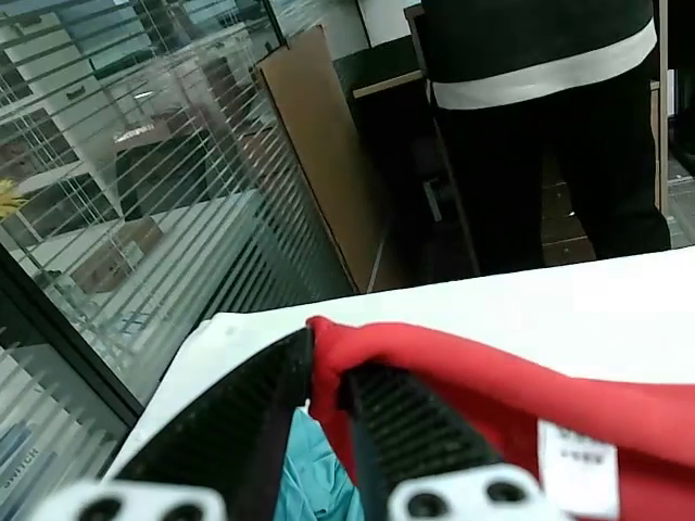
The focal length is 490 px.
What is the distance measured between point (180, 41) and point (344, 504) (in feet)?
2.493

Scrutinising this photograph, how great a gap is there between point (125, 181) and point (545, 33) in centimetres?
64.9

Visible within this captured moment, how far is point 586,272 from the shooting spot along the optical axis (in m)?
0.566

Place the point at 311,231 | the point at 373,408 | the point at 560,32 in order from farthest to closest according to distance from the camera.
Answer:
the point at 311,231, the point at 560,32, the point at 373,408

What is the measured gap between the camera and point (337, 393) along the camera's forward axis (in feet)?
0.401

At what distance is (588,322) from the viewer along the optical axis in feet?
1.681

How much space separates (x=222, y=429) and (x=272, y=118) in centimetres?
106.7

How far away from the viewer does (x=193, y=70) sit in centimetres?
86.3

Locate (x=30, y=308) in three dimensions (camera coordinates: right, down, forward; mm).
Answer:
(-329, 58, 533)

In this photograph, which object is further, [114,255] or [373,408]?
[114,255]

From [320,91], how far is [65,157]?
2.803 ft

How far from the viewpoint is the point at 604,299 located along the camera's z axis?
530mm

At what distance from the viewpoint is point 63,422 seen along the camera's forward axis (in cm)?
57.1

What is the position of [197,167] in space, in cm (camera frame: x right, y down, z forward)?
(-23.5, -14.6, 83.5)

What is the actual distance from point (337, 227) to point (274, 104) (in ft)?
1.215

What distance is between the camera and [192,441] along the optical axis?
0.289 ft

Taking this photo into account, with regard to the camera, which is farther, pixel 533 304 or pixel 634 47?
pixel 634 47

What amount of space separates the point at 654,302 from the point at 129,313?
0.615 meters

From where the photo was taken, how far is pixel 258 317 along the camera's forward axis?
0.668 metres

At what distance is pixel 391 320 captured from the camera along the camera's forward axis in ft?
1.961

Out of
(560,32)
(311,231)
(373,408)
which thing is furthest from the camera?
(311,231)

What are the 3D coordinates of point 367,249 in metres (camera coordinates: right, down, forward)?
(0.095, -0.016, 1.512)

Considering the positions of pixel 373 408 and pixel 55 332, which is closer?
pixel 373 408
